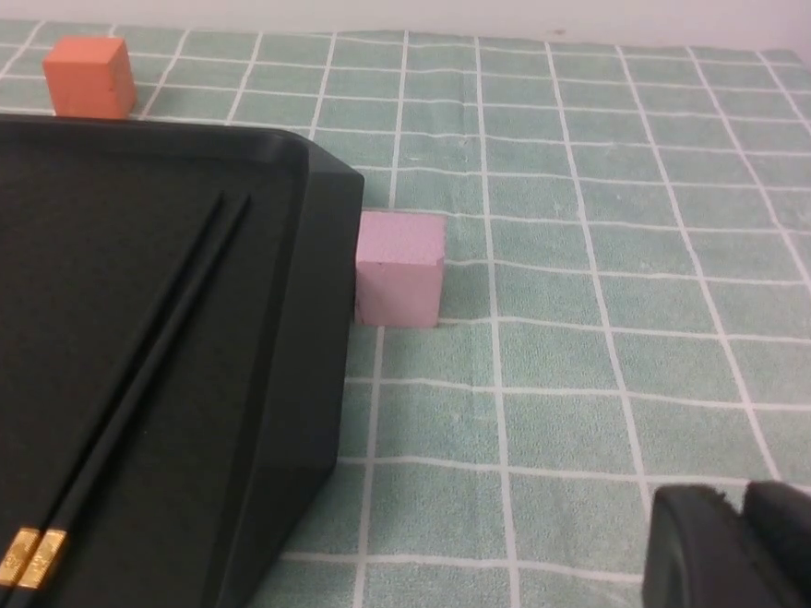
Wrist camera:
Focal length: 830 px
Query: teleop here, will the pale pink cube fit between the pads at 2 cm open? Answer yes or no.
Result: no
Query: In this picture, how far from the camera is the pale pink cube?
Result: 33.2 cm
